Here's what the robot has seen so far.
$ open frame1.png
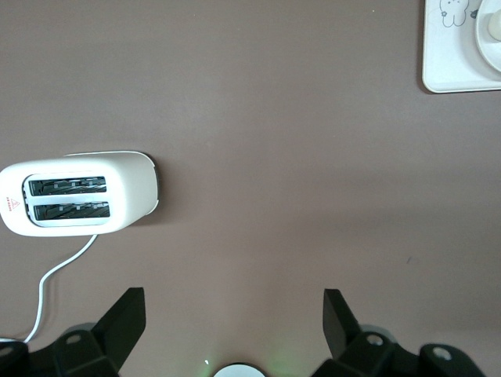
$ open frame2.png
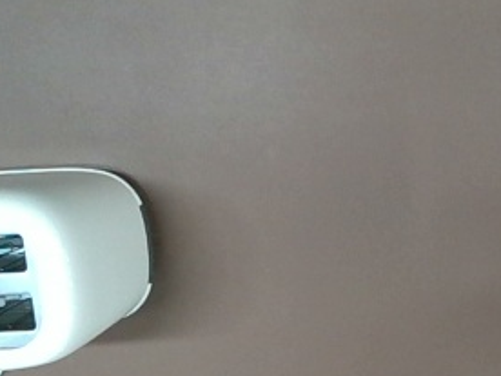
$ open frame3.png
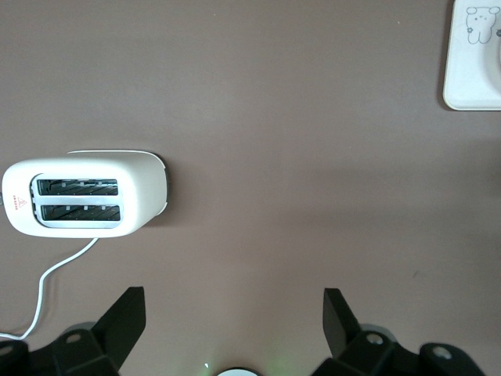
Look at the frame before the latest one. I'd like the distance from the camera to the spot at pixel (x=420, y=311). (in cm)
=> ~61.8 cm.
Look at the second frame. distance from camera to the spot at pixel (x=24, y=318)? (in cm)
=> ~54.6 cm.
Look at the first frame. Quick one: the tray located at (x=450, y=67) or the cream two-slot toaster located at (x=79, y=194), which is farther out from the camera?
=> The tray.
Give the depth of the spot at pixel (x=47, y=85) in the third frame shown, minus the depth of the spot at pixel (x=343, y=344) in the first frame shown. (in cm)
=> 48.2 cm.
